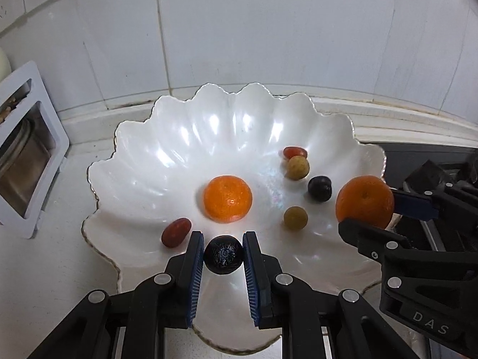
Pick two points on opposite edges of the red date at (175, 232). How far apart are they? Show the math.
Real size ≈ 3.2 cm
Edges: (163, 245), (189, 220)
Apparent size = √((189 − 163)² + (245 − 220)²) = 36 px
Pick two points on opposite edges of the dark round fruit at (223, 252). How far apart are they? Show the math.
Real size ≈ 2.2 cm
Edges: (223, 235), (223, 274)
Apparent size = 274 − 235 = 39 px
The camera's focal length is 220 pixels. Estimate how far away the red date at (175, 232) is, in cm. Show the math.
Distance = focal length × real size ÷ apparent size = 220 × 3.2 ÷ 36 = 19.6 cm
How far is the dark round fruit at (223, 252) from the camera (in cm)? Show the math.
Distance = focal length × real size ÷ apparent size = 220 × 2.2 ÷ 39 = 12.4 cm
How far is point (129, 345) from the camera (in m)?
0.044
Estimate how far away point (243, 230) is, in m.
0.205
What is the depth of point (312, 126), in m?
0.254
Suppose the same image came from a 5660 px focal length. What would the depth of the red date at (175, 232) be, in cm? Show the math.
Distance = focal length × real size ÷ apparent size = 5660 × 3.2 ÷ 36 = 503.1 cm
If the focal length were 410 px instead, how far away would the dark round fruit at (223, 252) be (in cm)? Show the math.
Distance = focal length × real size ÷ apparent size = 410 × 2.2 ÷ 39 = 23.1 cm
